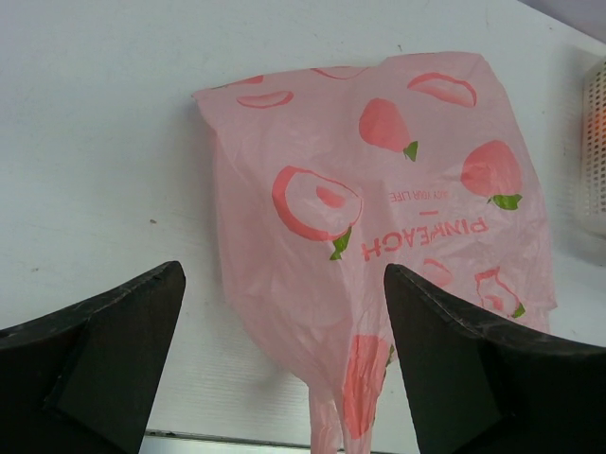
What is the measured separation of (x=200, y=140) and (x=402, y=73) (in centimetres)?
23.5

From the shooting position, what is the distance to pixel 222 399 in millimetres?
398

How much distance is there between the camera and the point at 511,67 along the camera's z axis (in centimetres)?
57.5

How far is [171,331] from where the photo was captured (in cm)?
13.9

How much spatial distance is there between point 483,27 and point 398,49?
16.5cm

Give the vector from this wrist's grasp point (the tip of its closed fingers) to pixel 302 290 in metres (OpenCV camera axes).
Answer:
(0.010, 0.028, 0.125)

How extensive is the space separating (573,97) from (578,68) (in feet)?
0.187

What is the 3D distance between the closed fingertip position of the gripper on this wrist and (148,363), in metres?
0.058

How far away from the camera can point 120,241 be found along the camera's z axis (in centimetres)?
39.0

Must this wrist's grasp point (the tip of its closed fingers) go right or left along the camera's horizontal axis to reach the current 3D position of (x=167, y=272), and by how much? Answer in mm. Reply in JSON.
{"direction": "left", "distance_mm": 42}

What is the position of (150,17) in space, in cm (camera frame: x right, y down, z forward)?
(-17.1, -25.0, 43.1)

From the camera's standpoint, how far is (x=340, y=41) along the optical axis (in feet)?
1.630

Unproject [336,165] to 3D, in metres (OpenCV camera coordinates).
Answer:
(0.033, -0.054, 0.306)

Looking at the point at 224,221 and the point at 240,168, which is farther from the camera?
the point at 224,221

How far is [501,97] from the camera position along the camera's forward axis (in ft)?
1.291

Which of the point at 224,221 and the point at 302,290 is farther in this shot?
the point at 224,221

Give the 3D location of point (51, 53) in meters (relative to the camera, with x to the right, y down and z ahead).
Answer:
(-0.263, -0.191, 0.396)

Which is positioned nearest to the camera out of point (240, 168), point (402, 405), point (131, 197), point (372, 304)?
point (372, 304)

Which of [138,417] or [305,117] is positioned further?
[305,117]

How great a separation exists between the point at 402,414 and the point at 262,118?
1.254ft

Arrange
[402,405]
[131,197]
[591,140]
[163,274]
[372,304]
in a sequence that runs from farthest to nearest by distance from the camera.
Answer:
[591,140], [402,405], [131,197], [372,304], [163,274]

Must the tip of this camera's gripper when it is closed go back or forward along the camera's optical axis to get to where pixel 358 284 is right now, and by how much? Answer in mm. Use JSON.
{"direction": "forward", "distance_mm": 118}

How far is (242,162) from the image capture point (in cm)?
29.6

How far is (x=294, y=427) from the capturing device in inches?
16.32

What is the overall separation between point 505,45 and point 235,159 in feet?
1.721

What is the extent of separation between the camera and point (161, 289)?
13.0 centimetres

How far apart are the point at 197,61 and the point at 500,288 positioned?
0.416 metres
